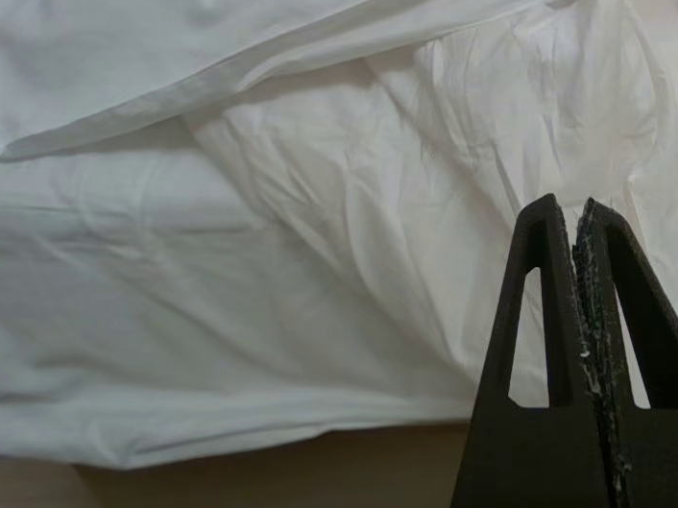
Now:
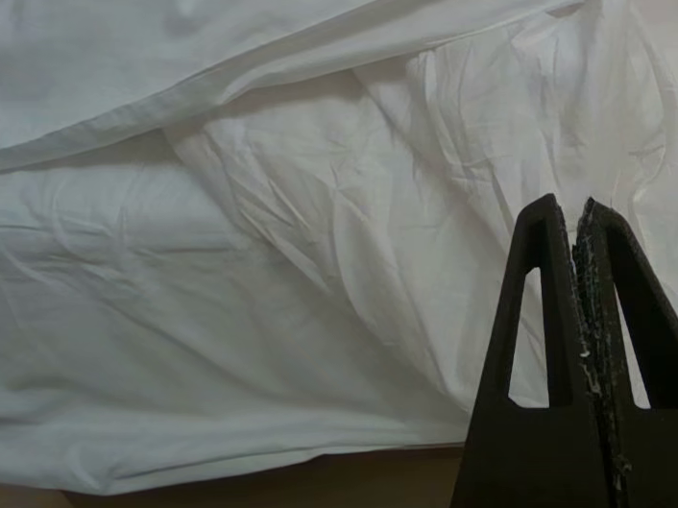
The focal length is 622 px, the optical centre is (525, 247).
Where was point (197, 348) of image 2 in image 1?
[213, 326]
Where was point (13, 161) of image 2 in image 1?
[42, 147]
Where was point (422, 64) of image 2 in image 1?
[429, 53]
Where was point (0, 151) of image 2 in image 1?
[30, 136]
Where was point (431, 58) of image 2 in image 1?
[438, 46]
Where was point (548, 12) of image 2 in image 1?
[547, 3]
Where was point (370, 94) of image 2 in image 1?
[380, 81]
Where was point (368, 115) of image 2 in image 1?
[378, 101]
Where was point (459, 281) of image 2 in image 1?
[464, 256]
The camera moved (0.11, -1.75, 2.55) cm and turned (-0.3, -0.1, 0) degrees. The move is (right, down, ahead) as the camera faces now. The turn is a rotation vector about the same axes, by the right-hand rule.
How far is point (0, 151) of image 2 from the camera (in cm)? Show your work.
Same point in image 1: (30, 136)
Lens distortion: small
With the camera's turn undone = (30, 136) rotated by (0.3, 0.1, 0) degrees = (31, 133)
Parallax in x = 31 − 0 = 31 px
Pixels from centre = 31 − 525 = -494 px
Depth = (focal length × move right − pixels from centre × move ahead) ÷ parallax = (622 × 0.11 − (-494) × 2.55) ÷ 31 = (68.42 − (-1259.7)) ÷ 31 = 1328.12 ÷ 31 = 42.8 cm
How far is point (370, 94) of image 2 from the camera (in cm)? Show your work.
Same point in image 1: (380, 81)
Lens distortion: small
With the camera's turn undone = (380, 81) rotated by (0.3, 0.1, 0) degrees = (381, 78)
Parallax in y = 78 − 94 = -16 px
Pixels from centre = 78 − 247 = -169 px
Depth = (focal length × move down − pixels from centre × move ahead) ÷ parallax = (622 × (-1.75) − (-169) × 2.55) ÷ (-16) = (-1088.5 − (-430.95)) ÷ (-16) = -657.55 ÷ (-16) = 41.1 cm
